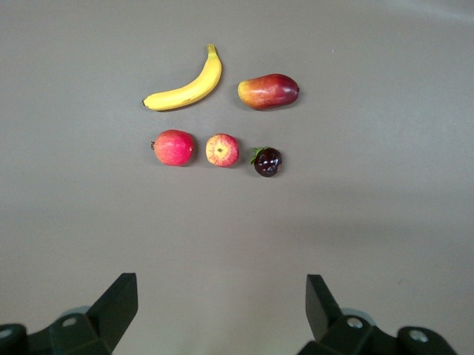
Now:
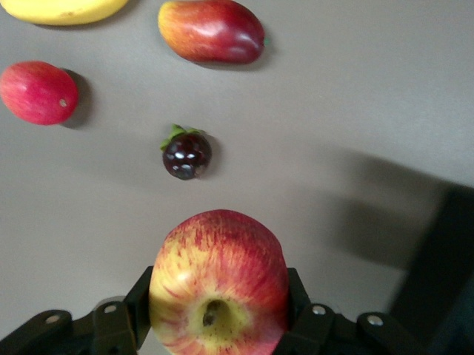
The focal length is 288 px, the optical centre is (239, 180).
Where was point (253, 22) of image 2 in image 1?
[291, 81]
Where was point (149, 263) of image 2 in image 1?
[250, 245]
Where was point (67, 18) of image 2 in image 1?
[185, 103]
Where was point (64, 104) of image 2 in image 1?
[191, 149]
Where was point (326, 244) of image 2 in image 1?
[362, 199]
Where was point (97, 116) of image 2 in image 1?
[203, 155]
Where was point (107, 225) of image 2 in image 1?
[218, 225]
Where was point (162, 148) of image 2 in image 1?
[252, 161]
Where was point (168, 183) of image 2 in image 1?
[254, 186]
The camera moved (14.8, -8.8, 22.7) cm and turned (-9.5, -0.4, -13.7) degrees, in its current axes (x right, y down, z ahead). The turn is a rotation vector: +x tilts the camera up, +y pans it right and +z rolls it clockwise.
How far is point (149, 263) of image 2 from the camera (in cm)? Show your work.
In image 1: (250, 245)
Lens distortion: small
Corrected for the turn = (250, 245) rotated by (9.5, 0.4, 13.7) degrees = (242, 198)
Parallax in x = 242 − 149 = 93 px
Pixels from centre = 242 − 239 = 3 px
Depth = (focal length × move right − pixels from centre × move ahead) ÷ parallax = (288 × 14.8 − 3 × 22.7) ÷ 93 = (4262.4 − 68.1) ÷ 93 = 4194.3 ÷ 93 = 45.1 cm
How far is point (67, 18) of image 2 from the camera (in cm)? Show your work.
In image 1: (185, 103)
Lens distortion: small
Corrected for the turn = (185, 103) rotated by (9.5, 0.4, 13.7) degrees = (211, 38)
Parallax in x = 211 − 67 = 144 px
Pixels from centre = 211 − 239 = -28 px
Depth = (focal length × move right − pixels from centre × move ahead) ÷ parallax = (288 × 14.8 − (-28) × 22.7) ÷ 144 = (4262.4 − (-635.6)) ÷ 144 = 4898 ÷ 144 = 34.0 cm
